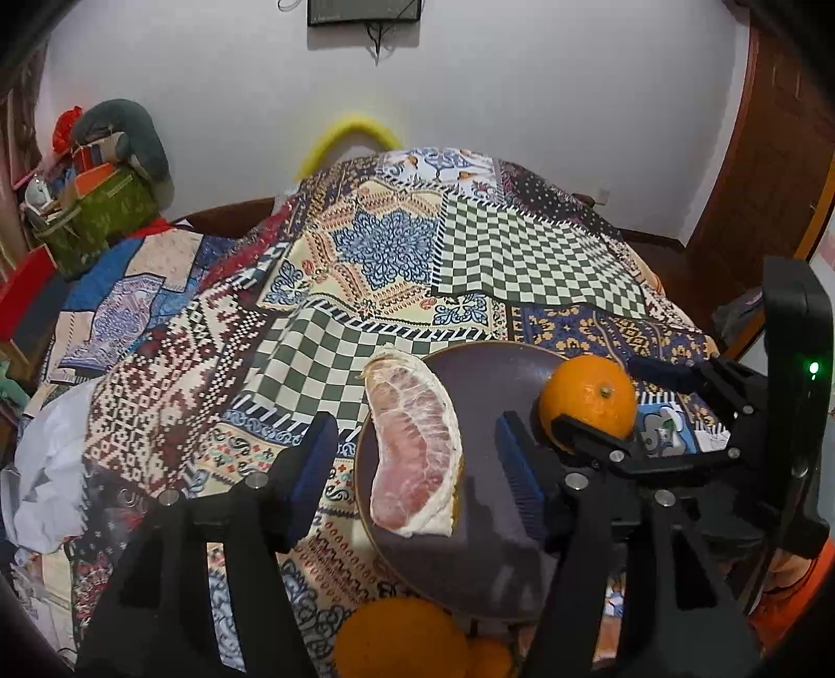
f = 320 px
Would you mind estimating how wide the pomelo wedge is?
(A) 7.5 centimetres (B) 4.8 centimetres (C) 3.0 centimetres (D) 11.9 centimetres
(B)
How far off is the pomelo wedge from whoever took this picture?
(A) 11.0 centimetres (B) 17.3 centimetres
(B)
